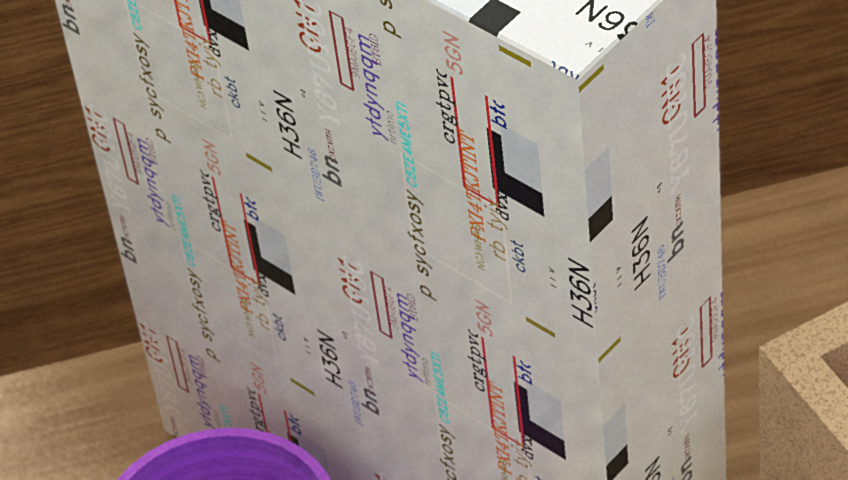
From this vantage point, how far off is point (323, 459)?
The distance between the lens and point (323, 459) is 91.3 cm.
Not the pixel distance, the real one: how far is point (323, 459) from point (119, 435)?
The distance of point (323, 459) from point (119, 435) is about 10.2 cm.
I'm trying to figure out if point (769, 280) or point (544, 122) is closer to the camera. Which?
Comparing point (769, 280) and point (544, 122), the smaller distance from the camera belongs to point (544, 122).
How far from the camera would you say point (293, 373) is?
The distance between the lens and point (293, 373) is 88.7 cm.
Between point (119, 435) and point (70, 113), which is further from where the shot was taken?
Of point (70, 113) and point (119, 435), the one farther from the camera is point (70, 113).
